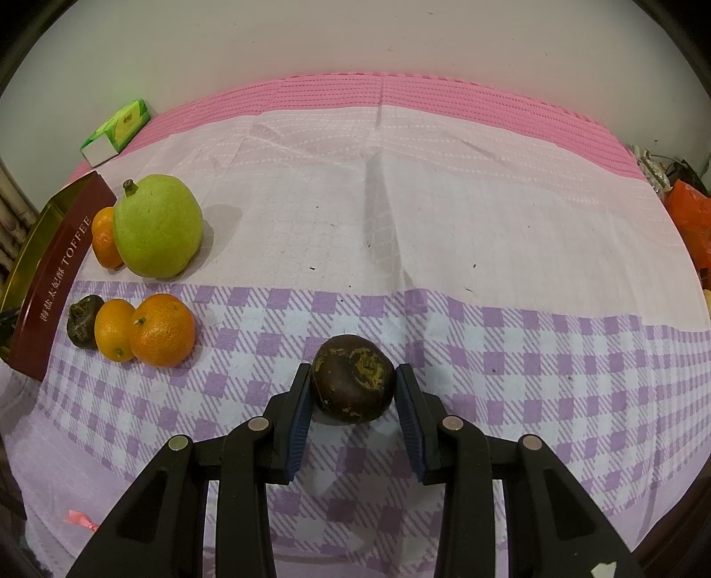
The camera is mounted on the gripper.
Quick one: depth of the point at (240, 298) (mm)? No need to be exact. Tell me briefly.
I'd estimate 146mm.
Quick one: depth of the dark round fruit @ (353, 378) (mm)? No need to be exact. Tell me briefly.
I'd estimate 101mm.
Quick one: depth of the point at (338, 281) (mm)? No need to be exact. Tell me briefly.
I'd estimate 148mm.
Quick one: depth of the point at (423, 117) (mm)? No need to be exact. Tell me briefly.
I'd estimate 234mm.
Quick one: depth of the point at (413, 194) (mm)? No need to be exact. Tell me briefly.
I'd estimate 171mm.
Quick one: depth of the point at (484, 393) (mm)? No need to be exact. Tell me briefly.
I'd estimate 116mm.
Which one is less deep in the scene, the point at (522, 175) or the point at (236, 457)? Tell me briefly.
It looks like the point at (236, 457) is nearer.
